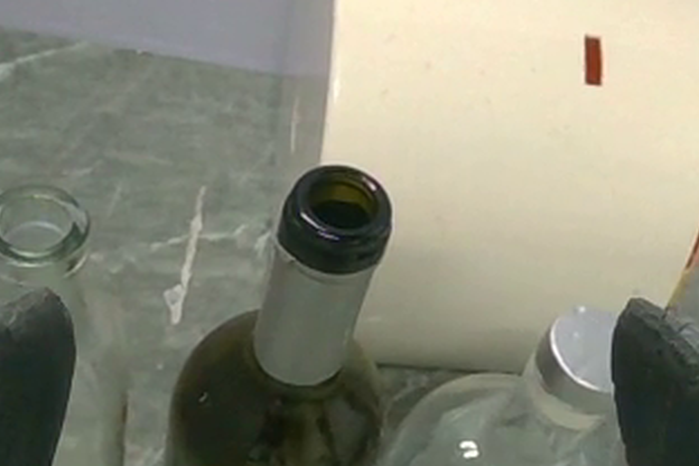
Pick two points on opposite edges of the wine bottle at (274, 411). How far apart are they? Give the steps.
Actual span: about 7.0 cm
Edge pixels: (170, 399), (382, 425)
Span in pixels = sqrt((382 - 170)^2 + (425 - 399)^2) = 214 px
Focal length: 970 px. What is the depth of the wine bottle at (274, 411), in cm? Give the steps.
Depth = focal length * actual span / span in pixels = 970 * 7.0 / 214 = 31.7 cm
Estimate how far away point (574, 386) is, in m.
0.302
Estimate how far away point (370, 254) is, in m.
0.250
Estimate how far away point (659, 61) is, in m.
0.403
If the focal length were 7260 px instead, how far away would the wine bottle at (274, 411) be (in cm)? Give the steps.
Depth = focal length * actual span / span in pixels = 7260 * 7.0 / 214 = 237.5 cm
